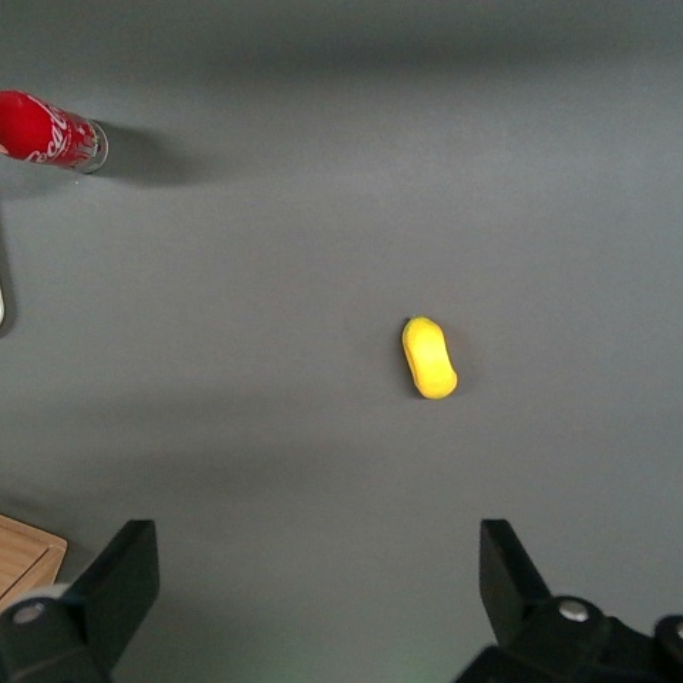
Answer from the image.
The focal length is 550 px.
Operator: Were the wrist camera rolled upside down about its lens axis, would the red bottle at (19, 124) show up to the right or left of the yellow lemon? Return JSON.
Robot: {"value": "right"}
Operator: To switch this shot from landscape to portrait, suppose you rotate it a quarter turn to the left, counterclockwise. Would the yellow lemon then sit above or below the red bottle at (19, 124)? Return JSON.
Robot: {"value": "above"}
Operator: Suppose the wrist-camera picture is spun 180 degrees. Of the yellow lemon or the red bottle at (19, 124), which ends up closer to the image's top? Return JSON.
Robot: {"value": "the yellow lemon"}
